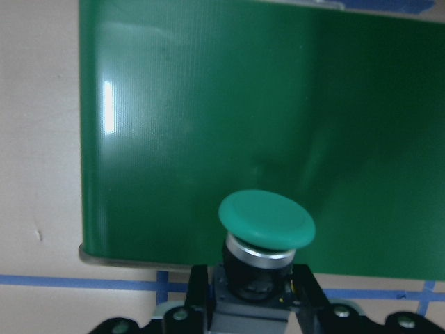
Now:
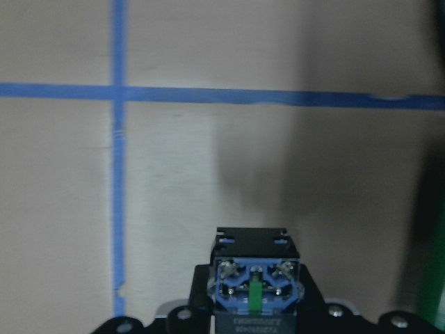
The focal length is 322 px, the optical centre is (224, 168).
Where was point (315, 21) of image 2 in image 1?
out of view
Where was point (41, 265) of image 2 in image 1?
out of view
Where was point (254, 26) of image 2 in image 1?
out of view
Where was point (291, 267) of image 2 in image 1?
moved
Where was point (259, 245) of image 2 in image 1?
moved
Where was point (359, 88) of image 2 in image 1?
out of view
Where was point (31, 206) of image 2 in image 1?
out of view
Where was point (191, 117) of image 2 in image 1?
out of view
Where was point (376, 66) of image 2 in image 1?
out of view
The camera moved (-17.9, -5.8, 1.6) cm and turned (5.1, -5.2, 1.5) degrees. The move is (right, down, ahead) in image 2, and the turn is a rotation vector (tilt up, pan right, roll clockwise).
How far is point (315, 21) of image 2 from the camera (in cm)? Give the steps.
Same point in image 1: out of view, so can't triangulate
Depth by eye ≈ 21.3 cm
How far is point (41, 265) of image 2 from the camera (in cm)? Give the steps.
Same point in image 1: out of view, so can't triangulate
Depth by eye ≈ 26.0 cm
